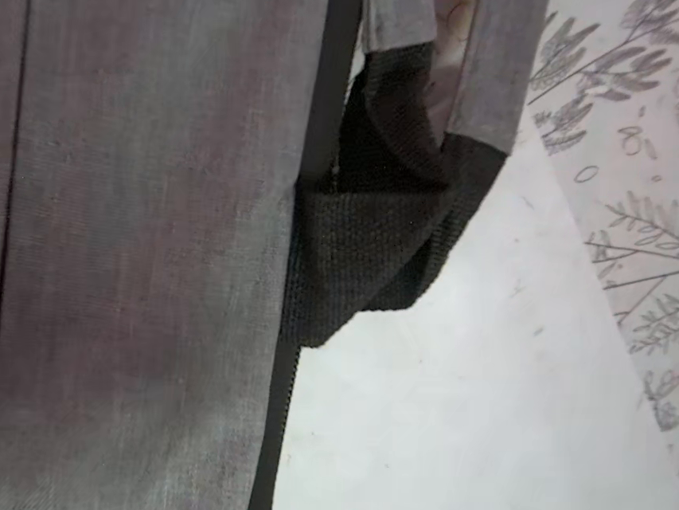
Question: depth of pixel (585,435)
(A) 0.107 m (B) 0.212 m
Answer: B

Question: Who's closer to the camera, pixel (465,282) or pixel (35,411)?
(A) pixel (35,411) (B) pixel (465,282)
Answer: A

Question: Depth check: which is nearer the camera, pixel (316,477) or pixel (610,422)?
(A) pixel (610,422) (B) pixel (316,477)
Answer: B

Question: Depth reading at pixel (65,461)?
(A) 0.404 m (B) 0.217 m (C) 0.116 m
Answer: C

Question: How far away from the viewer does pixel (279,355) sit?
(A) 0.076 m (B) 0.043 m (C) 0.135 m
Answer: C

